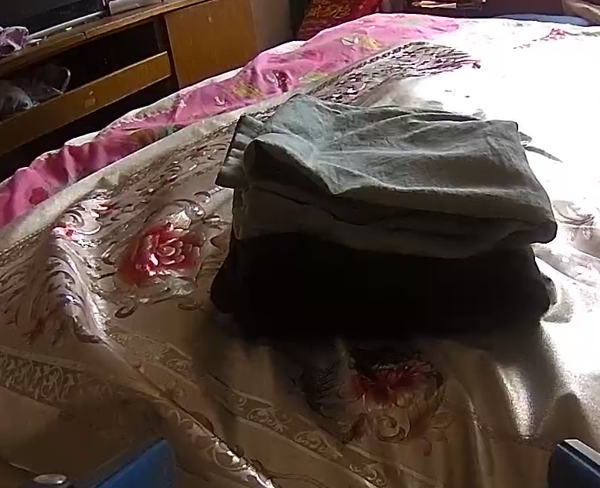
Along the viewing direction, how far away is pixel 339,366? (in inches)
13.4 in
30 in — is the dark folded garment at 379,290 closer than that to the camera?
yes
